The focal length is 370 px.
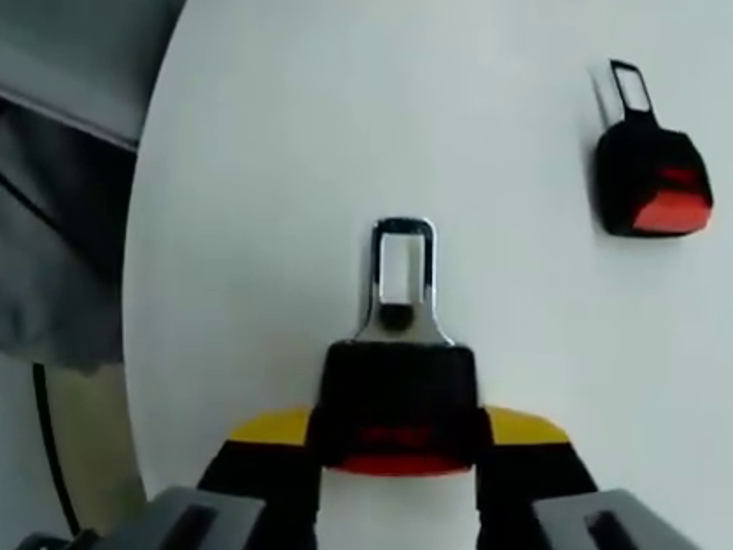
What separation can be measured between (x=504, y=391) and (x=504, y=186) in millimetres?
81

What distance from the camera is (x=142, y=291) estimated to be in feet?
0.47

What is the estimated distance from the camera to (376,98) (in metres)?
0.15

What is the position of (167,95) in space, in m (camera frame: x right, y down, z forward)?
(-0.105, -0.090, 0.155)

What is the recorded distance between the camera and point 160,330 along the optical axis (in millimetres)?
141

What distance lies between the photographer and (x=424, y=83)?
0.478 ft

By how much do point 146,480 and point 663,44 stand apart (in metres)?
0.38

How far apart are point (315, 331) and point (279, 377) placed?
0.02m

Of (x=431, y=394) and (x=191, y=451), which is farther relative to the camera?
(x=191, y=451)

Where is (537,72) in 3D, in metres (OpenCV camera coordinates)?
(0.081, -0.095, 0.143)

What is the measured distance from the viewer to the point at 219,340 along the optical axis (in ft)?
0.46

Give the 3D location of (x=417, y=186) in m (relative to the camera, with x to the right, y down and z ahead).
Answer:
(0.020, -0.034, 0.141)

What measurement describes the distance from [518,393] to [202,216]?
0.15 metres

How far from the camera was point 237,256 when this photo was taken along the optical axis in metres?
0.14

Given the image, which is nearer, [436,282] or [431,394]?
[431,394]

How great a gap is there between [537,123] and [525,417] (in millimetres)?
121

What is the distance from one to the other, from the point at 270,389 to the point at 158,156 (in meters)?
0.12

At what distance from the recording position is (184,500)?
0.194 feet

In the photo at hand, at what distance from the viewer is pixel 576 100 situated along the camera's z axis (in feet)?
0.46

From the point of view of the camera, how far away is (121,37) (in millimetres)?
148
